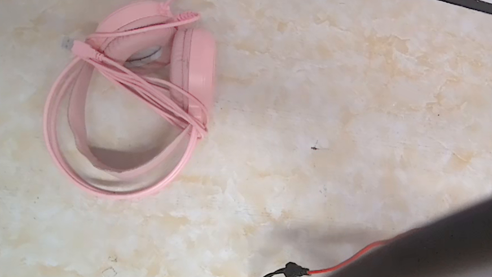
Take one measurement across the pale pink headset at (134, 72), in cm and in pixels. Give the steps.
Real span ~ 16.7 cm
Endpoints: (73, 56), (213, 94)
Span in the image = sqrt((213 - 73)**2 + (94 - 56)**2) = 145 px
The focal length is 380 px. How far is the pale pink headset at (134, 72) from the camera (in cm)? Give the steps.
Distance from the camera = focal length * real span / span in the image = 380 * 16.7 / 145 = 43.8 cm
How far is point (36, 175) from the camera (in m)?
0.45
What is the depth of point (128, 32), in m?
0.41
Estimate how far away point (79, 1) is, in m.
0.51
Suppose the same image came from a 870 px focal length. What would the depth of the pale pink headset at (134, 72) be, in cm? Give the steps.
Distance from the camera = focal length * real span / span in the image = 870 * 16.7 / 145 = 100.2 cm
